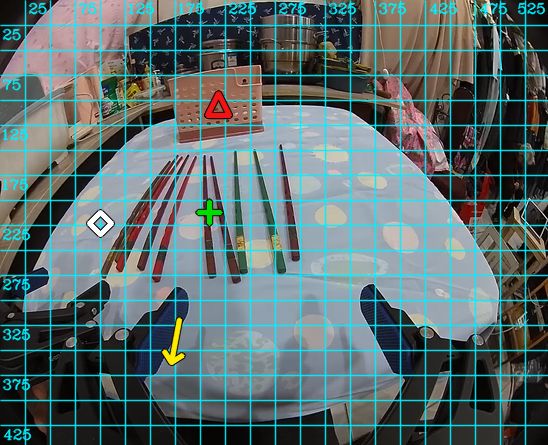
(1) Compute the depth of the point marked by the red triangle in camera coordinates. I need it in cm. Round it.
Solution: 35 cm
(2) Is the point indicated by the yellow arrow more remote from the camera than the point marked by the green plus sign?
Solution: no
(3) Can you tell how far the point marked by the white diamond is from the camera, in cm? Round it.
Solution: 23 cm
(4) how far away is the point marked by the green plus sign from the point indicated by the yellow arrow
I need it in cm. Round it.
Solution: 16 cm
